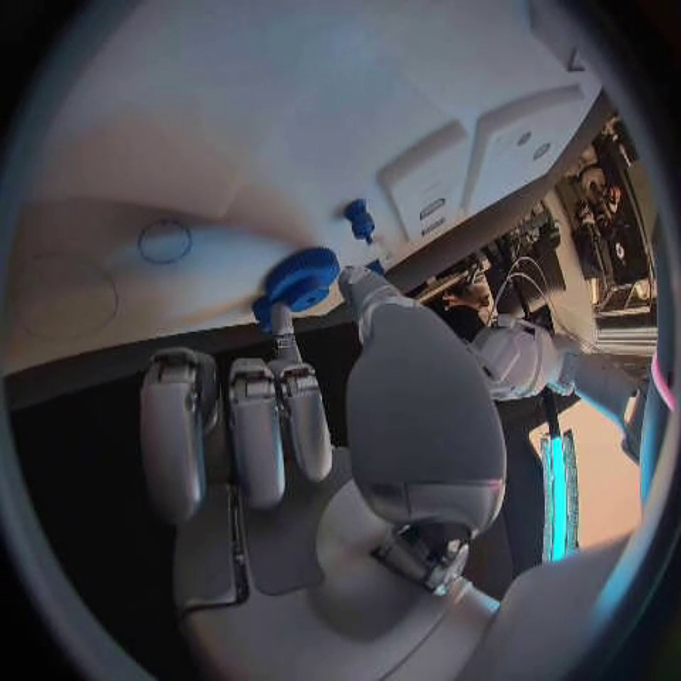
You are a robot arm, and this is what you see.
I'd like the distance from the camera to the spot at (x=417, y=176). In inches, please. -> 3.4 inches
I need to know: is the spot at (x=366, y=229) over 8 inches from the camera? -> no
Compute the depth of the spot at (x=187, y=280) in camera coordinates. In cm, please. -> 8.4 centimetres
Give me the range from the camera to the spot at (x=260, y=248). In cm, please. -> 9.9 centimetres
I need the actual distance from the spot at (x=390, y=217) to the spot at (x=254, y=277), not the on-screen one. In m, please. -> 0.106 metres
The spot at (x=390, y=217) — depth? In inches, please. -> 5.2 inches
